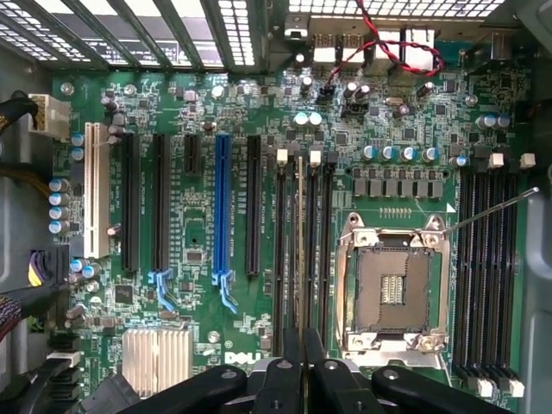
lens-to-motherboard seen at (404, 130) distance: 0.229 metres.
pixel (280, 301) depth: 0.231 metres.
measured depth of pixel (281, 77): 0.228 metres.
